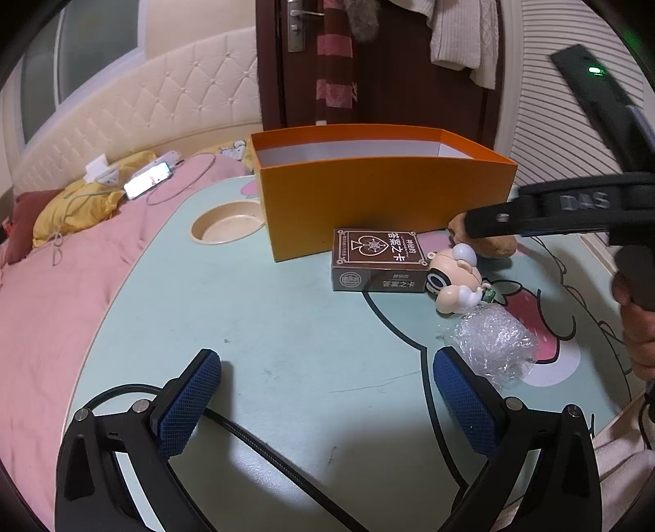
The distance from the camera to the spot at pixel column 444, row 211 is 18.2 cm.
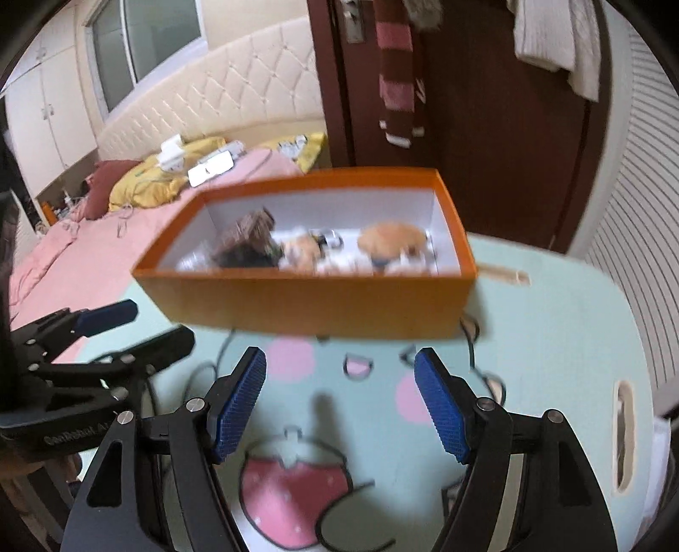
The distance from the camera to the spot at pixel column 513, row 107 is 40.5 cm.
